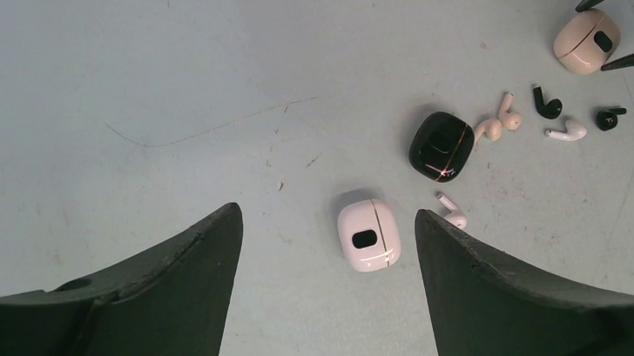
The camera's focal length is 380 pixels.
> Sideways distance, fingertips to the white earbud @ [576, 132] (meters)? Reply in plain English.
The left-right offset of the white earbud @ [576, 132] with respect to the end effector is 0.211 m right.
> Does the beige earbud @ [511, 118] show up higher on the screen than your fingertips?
Yes.
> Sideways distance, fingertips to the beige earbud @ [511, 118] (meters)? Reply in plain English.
The left-right offset of the beige earbud @ [511, 118] with respect to the end effector is 0.154 m right.
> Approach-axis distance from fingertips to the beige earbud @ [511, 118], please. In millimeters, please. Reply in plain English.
The beige earbud @ [511, 118] lies ahead of the gripper tips, along the gripper axis, by 151 mm.
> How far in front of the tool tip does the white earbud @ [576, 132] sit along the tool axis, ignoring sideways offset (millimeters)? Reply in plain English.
In the gripper's forward direction, the gap from the tips to the white earbud @ [576, 132] measures 144 mm.
